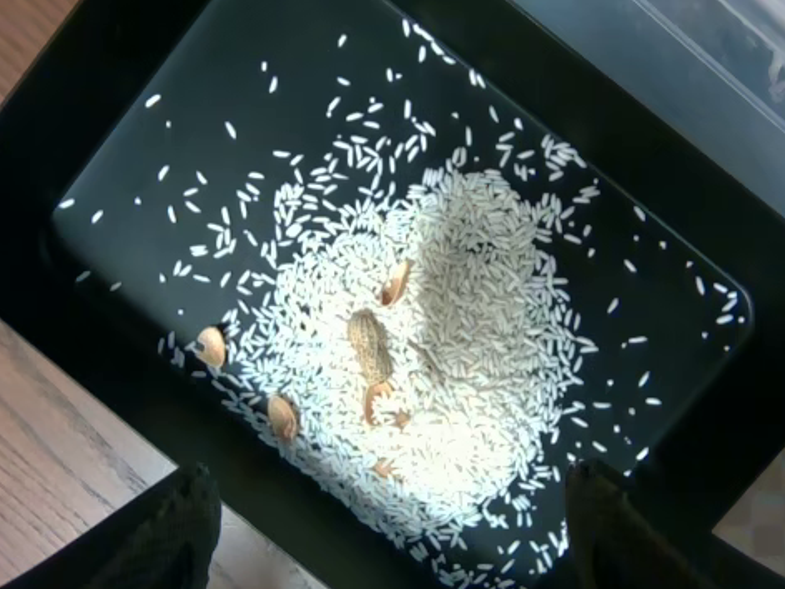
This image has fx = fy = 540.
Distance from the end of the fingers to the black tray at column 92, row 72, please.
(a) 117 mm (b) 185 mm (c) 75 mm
b
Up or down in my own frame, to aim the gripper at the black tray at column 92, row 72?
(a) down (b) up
b
